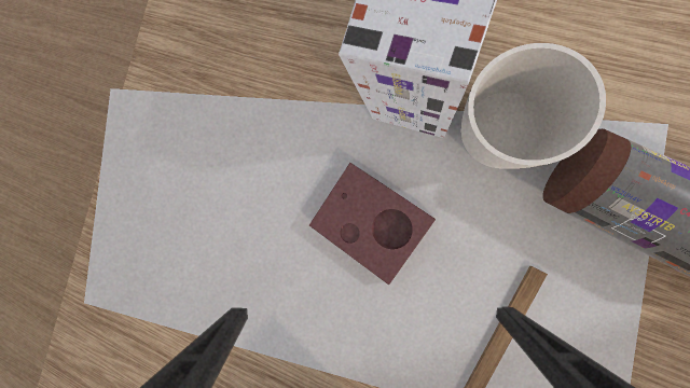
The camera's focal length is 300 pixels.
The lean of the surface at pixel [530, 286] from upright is 90 deg.
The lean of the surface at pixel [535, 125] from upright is 90 deg.
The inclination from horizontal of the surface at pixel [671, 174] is 26 deg.
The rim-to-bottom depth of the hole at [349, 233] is 0.4 centimeters.
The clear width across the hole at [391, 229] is 3.7 centimeters.
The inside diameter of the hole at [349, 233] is 1.9 centimeters.
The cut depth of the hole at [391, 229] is 1.5 centimeters.
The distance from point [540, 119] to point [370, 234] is 17.8 centimeters.
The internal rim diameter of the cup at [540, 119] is 7.4 centimeters.
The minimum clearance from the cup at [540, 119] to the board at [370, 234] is 6.2 centimeters.
